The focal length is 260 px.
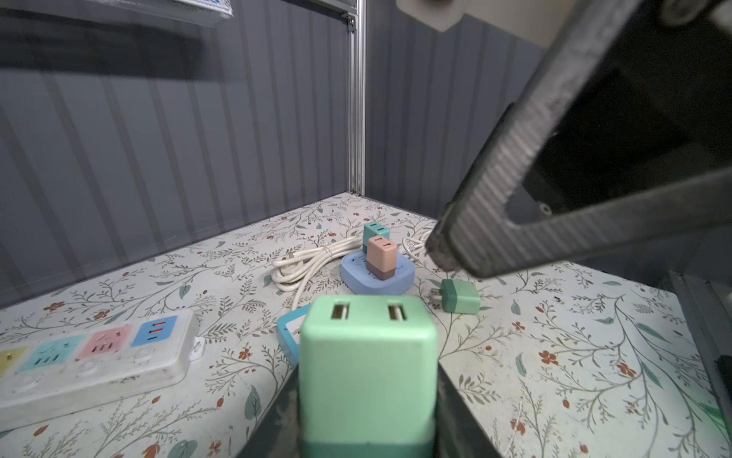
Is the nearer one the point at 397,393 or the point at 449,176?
the point at 397,393

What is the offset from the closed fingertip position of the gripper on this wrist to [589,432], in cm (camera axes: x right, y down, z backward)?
(19.8, 11.7, -13.2)

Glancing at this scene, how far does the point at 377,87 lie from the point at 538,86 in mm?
740

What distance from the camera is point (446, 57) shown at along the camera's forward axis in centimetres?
57.5

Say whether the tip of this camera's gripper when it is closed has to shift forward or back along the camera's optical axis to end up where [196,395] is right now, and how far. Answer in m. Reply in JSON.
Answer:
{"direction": "forward", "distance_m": 0.154}

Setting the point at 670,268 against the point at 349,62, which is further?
the point at 349,62

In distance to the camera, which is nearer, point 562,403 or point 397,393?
point 397,393

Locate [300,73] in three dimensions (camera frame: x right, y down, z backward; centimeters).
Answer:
(-15.9, -35.1, -62.0)

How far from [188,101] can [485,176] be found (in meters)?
0.578

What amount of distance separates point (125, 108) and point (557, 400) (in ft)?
2.237

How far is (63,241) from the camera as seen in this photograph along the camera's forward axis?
1.309 ft

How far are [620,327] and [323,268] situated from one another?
16.55 inches

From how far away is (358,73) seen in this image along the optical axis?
2.380 ft

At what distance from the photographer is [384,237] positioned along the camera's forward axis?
0.373 metres

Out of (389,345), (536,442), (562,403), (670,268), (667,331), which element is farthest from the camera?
(670,268)

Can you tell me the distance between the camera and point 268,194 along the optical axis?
64.5 centimetres

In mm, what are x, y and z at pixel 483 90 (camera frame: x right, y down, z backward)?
(249, -275, -546)

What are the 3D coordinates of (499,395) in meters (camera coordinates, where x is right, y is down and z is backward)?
(0.131, 0.153, -0.253)

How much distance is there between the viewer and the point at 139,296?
36.8 cm

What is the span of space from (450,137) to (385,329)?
63.2 centimetres

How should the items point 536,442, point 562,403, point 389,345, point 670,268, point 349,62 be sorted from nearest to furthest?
point 389,345 < point 536,442 < point 562,403 < point 670,268 < point 349,62

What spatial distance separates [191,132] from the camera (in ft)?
1.593

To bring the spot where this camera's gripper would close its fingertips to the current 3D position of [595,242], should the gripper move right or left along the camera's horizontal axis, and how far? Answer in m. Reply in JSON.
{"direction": "right", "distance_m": 0.052}

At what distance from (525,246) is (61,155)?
0.584 m

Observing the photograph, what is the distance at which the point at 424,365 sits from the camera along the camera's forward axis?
0.070 m

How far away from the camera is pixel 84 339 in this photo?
0.265m

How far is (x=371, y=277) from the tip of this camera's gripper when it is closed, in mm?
275
